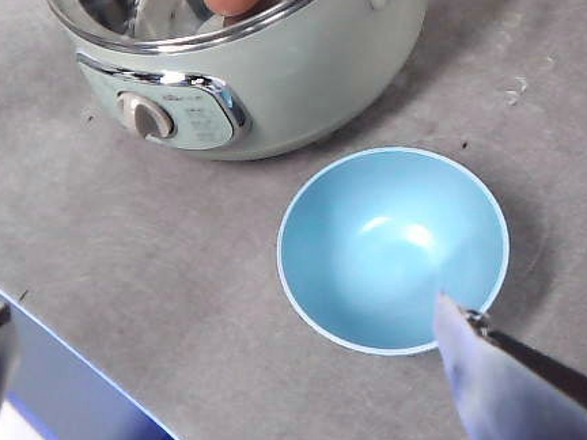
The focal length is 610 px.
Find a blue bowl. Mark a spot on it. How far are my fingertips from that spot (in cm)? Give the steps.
Where the fingertips would meet: at (232, 321), depth: about 13.4 cm
Blue bowl: at (389, 228), depth: about 37.7 cm
Ahead = object depth - fingertip depth = 37.7 - 13.4 = 24.3 cm
Right of the fingertips: about 9.7 cm
Down from the fingertips: about -1.0 cm
Total distance = sqrt(ahead^2 + right^2 + down^2) = sqrt(24.3^2 + 9.7^2 + (-1.0)^2) = 26.2 cm
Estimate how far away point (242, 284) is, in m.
0.41
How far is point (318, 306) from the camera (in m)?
0.35
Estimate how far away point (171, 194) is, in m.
0.46
